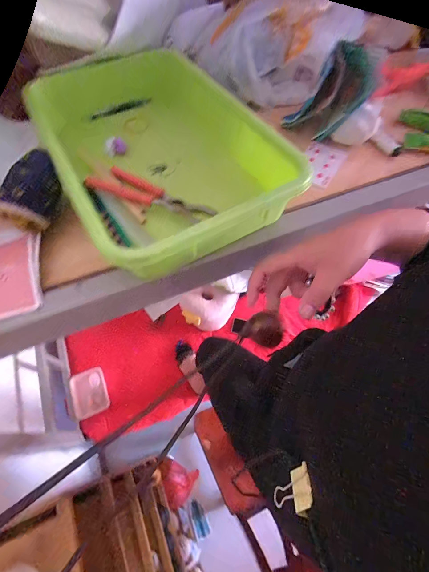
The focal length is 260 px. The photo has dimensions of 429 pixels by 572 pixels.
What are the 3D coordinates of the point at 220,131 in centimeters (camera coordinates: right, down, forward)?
(0.8, -22.3, 38.2)

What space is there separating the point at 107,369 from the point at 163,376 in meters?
0.224

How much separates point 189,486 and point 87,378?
2.113ft

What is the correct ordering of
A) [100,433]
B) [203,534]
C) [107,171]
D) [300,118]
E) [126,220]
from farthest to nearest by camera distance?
[203,534] > [100,433] > [300,118] > [107,171] > [126,220]

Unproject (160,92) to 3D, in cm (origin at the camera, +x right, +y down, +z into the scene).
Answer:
(-8.8, -31.9, 43.6)

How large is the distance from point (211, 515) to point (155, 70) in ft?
5.448

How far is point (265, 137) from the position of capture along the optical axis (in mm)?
317

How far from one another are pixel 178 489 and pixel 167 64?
4.593 feet

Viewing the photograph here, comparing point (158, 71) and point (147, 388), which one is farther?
point (147, 388)

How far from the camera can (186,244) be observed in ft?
0.804

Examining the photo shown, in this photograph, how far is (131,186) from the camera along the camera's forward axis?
0.348m

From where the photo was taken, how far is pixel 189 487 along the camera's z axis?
3.721ft

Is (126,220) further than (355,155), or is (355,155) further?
(355,155)

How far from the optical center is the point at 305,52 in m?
0.409

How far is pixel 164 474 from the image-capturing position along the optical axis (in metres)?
1.132

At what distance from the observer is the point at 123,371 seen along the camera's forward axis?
3.555ft

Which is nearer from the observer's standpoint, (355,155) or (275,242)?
(275,242)

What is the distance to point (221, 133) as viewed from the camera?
383 mm

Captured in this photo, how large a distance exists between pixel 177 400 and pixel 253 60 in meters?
1.093

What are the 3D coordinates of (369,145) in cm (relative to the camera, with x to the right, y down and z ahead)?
(23.5, -21.3, 40.2)

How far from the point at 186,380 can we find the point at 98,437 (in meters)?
0.383

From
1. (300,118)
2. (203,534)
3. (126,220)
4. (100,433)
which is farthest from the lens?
(203,534)

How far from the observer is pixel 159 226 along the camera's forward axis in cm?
32.6
